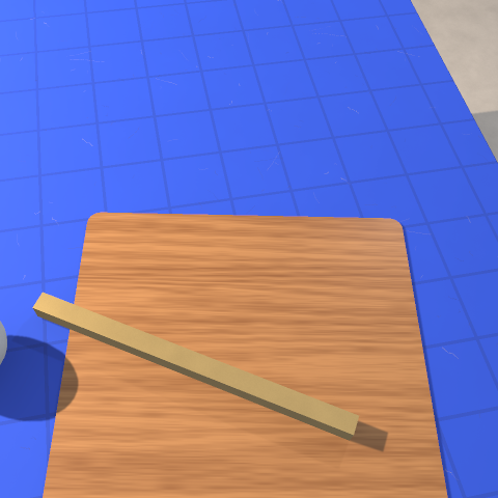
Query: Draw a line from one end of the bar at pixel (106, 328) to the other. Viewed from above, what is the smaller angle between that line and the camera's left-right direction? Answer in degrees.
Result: 21 degrees
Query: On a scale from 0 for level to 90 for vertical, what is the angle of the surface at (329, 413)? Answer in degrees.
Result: 0 degrees
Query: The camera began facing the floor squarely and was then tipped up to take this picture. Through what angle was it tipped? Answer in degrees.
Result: 32 degrees
